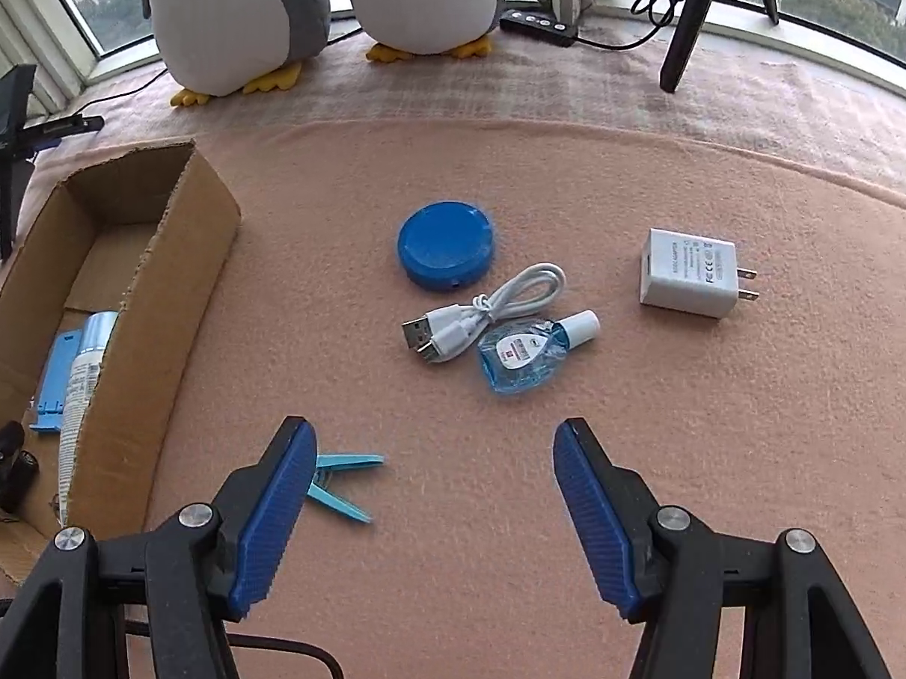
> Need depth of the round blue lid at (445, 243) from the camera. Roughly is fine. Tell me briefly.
Approximately 23 centimetres.
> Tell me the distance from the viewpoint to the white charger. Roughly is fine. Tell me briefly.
Looks like 19 centimetres.
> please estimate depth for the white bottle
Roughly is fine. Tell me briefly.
20 centimetres from the camera.
